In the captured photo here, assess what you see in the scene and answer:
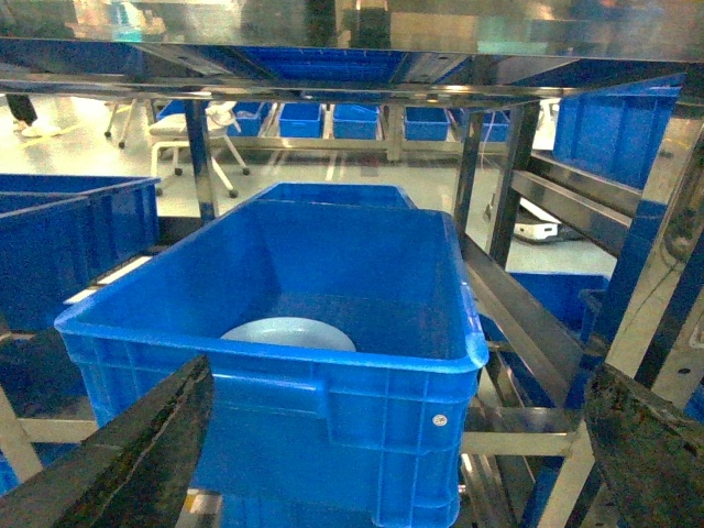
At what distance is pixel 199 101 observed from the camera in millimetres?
1012

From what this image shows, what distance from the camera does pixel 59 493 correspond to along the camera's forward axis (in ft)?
0.20

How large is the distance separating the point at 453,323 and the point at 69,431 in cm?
43.2

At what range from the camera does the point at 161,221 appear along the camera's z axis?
120.9cm

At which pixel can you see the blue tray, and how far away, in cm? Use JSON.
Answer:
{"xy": [288, 333], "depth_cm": 62.5}

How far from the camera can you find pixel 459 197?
3.694ft

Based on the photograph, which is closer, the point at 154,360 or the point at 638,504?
the point at 638,504

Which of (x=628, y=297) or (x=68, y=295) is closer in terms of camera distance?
(x=628, y=297)

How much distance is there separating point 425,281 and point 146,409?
26.42 inches

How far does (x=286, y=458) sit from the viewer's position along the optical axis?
1.113ft

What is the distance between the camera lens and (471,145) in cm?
108.5

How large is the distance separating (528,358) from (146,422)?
636 mm

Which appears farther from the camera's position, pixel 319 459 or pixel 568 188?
pixel 568 188

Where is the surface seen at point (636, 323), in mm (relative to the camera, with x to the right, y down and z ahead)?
(262, 48, 414)

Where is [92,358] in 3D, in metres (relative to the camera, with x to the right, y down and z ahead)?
(-0.195, 0.062, 0.320)

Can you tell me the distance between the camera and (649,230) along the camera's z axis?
381mm

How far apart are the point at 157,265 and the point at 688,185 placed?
0.49 meters

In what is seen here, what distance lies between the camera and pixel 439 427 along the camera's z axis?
0.31 metres
